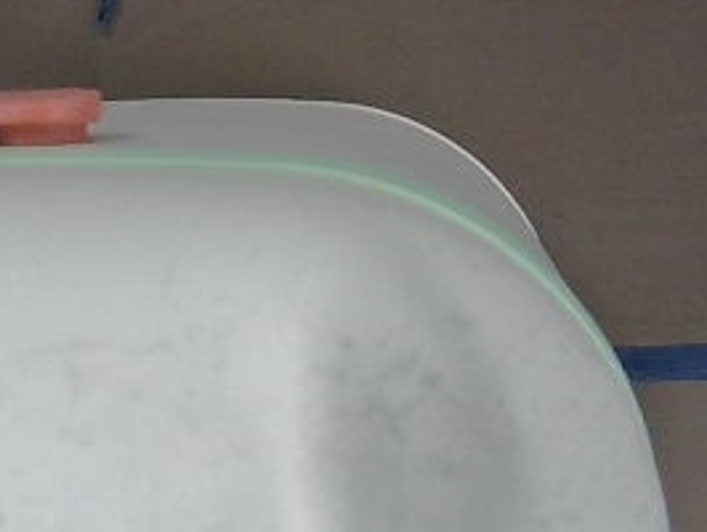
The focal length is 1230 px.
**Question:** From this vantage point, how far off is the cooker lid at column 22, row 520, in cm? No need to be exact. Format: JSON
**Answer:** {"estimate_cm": 16}

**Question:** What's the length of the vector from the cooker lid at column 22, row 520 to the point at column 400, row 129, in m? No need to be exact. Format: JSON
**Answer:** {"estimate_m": 0.17}

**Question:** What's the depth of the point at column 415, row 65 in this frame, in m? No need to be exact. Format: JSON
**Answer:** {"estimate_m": 0.32}

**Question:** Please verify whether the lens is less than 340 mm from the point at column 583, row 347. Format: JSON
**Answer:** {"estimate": true}

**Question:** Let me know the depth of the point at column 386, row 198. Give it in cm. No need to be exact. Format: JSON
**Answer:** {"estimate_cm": 16}

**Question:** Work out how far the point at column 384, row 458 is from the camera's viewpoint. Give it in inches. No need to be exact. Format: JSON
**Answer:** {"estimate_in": 6}

